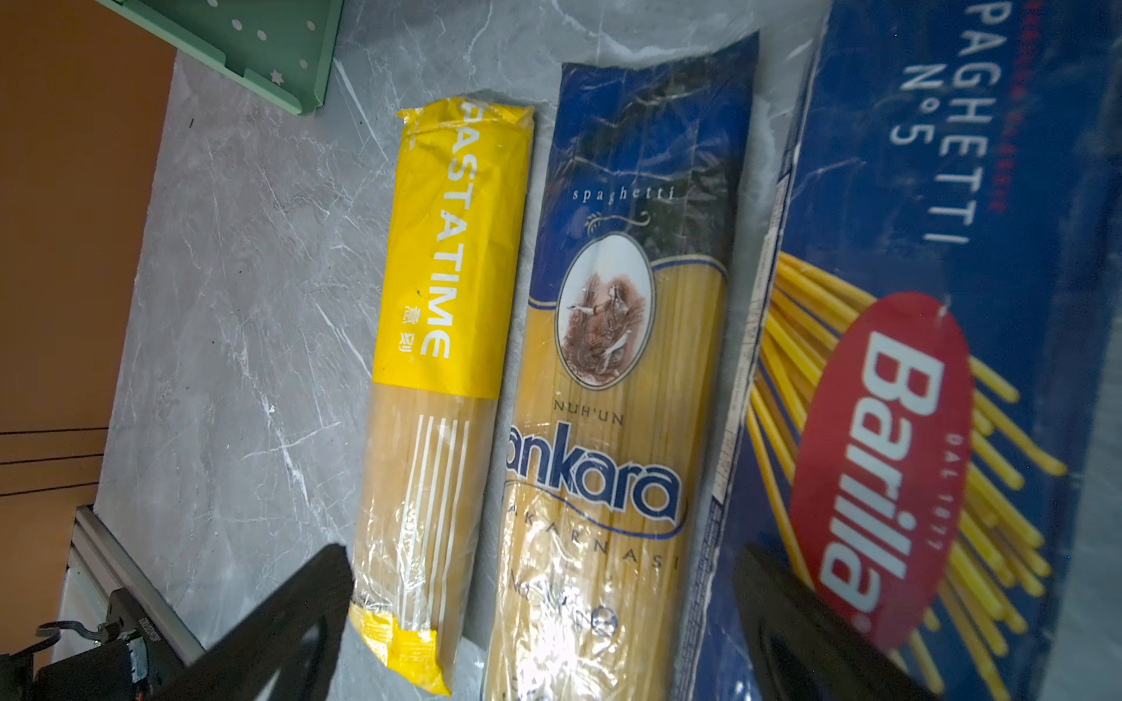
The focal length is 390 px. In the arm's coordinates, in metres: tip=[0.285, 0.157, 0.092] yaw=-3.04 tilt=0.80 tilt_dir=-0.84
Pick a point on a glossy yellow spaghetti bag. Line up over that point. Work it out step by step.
Glossy yellow spaghetti bag: at (465, 139)
Where the gripper would land: (618, 513)
Error right in the image: about -0.077 m
Error up in the image: about 0.161 m
Image right, in the arm's axes = (cos(yaw), sin(yaw)) = (cos(-3.04), sin(-3.04)) = (-0.995, -0.101)
Image up, in the arm's axes = (-sin(yaw), cos(yaw)) = (0.101, -0.995)
Move = error right * image right + error up * image up = -0.077 * (-0.995, -0.101) + 0.161 * (0.101, -0.995) = (0.093, -0.152) m
New position = tip + move = (0.285, 0.157) + (0.093, -0.152) = (0.378, 0.005) m
Length of the move = sqrt(0.093^2 + (-0.152)^2) = 0.178 m
Already lined up (within 0.02 m)? 0.178 >= 0.02, so no
